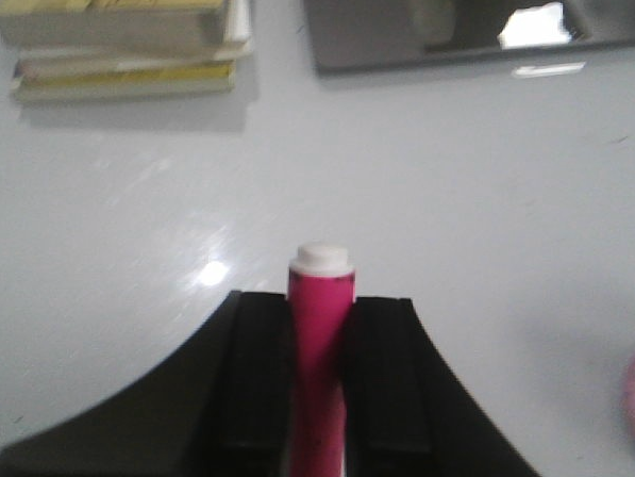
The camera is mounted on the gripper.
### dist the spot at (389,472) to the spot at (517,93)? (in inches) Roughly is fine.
15 inches

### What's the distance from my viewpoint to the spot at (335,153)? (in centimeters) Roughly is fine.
36 centimeters

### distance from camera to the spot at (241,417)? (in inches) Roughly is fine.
3 inches

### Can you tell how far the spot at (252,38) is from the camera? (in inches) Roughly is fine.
16 inches

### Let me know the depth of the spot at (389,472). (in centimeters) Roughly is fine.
7 centimeters

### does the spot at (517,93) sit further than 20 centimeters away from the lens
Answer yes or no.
Yes

